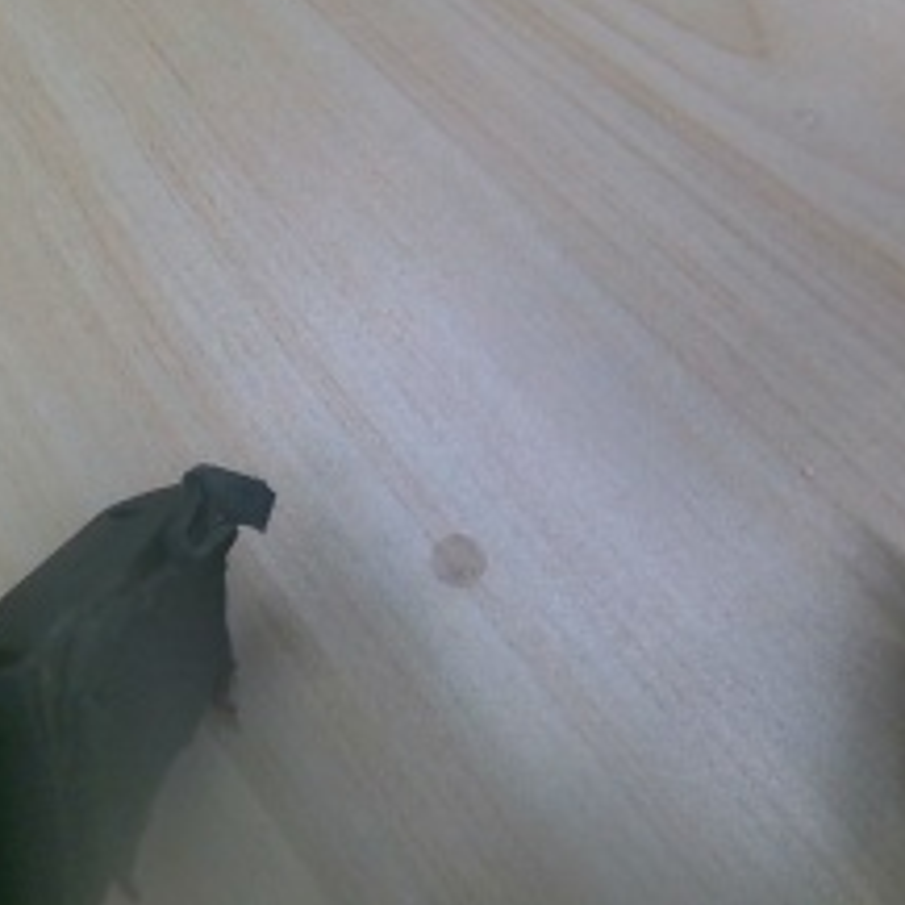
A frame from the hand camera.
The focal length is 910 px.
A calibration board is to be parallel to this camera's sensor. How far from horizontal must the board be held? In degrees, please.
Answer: 26
